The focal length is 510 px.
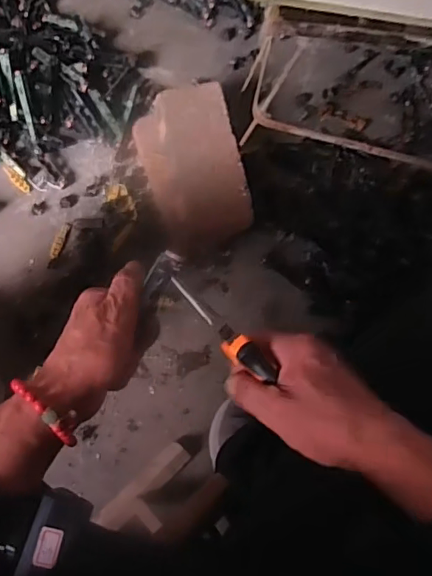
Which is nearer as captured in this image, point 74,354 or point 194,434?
point 74,354

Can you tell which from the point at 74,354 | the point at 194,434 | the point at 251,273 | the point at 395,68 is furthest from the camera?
the point at 395,68

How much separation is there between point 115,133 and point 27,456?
2.141ft

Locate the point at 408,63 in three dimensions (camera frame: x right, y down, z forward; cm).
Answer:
(29.5, -35.5, 97.3)

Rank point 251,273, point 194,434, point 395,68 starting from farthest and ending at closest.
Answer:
point 395,68 > point 251,273 > point 194,434

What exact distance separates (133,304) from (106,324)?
0.027m

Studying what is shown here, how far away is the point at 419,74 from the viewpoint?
0.973 metres

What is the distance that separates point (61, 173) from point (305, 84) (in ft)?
1.414

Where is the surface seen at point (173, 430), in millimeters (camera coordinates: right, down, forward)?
(-70, 223, 768)

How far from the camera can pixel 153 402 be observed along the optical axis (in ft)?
2.535

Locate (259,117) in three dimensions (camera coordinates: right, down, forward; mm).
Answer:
(45, -217, 733)

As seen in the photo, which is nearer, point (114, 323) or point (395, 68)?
point (114, 323)

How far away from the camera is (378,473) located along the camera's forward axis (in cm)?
32.4

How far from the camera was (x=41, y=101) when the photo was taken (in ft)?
2.571

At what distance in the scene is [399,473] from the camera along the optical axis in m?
0.320

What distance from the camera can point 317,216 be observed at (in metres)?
0.887

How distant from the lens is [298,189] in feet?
2.938

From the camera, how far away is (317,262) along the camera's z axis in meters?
0.862

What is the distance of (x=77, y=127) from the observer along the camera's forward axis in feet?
2.695

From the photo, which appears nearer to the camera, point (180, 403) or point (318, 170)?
point (180, 403)

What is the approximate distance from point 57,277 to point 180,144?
0.883ft

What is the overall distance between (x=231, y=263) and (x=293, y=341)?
1.614 ft

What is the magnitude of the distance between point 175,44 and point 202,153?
247mm
